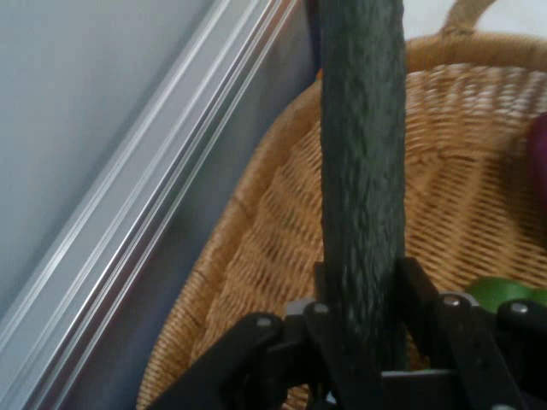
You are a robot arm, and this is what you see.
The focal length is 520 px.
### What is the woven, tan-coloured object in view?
It is a wicker basket.

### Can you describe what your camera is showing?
A long dark green cucumber is held upright in a black gripper over a wicker basket, with a metal frame on the left and something bright green at the lower right.

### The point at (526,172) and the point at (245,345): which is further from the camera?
the point at (526,172)

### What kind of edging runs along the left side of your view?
Ridged, silvery metal framing

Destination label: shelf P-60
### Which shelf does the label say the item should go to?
The label says it should go to shelf P-60.

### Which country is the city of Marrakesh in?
Marrakesh is in Morocco.

